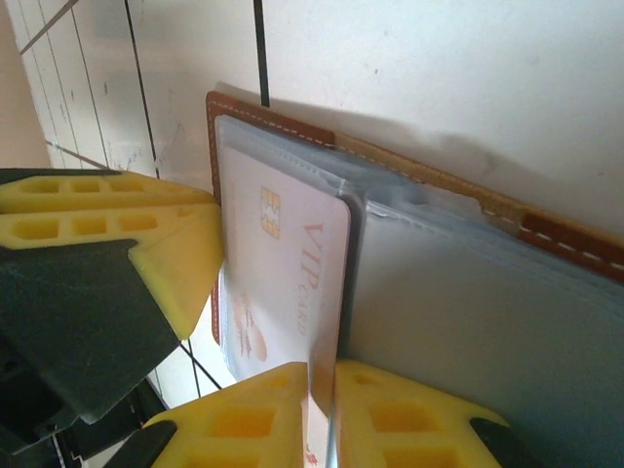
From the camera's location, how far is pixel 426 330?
6.9cm

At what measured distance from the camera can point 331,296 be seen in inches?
3.20

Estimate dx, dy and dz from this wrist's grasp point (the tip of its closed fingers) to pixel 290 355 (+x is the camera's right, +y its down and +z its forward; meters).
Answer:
(-0.008, -0.003, 0.009)

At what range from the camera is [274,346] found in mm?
109

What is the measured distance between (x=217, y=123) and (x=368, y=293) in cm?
6.9

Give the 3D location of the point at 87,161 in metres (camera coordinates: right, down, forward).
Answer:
(-0.185, -0.063, 0.315)

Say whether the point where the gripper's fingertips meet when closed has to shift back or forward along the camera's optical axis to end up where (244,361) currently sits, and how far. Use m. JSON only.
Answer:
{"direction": "forward", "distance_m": 0.041}

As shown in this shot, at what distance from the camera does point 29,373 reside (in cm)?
9.8

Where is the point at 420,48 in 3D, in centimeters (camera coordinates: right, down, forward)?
(1.9, -3.3, 6.6)

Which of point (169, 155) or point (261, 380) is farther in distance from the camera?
point (169, 155)

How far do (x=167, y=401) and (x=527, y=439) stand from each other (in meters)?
0.325

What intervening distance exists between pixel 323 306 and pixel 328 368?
1.5 cm

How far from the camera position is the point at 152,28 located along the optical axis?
0.149 m

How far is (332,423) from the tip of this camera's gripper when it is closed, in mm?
11

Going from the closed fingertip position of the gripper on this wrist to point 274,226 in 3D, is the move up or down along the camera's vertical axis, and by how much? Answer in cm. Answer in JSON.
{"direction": "up", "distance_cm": 3.7}

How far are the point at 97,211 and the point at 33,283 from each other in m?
0.029

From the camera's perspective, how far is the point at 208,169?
144mm

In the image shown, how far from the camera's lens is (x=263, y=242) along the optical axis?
0.101 m

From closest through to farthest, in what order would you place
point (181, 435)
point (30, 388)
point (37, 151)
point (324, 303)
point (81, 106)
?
1. point (181, 435)
2. point (324, 303)
3. point (30, 388)
4. point (81, 106)
5. point (37, 151)

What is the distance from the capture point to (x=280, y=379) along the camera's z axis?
7.9cm

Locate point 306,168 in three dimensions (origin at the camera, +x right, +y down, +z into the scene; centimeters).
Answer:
(-0.1, -1.5, 8.0)

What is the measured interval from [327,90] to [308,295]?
4.7 centimetres

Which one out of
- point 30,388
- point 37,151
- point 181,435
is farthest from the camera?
point 37,151

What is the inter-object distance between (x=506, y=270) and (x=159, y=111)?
157 millimetres

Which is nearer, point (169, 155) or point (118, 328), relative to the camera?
point (118, 328)

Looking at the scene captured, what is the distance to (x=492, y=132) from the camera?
0.199 feet

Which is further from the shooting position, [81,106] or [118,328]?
[81,106]
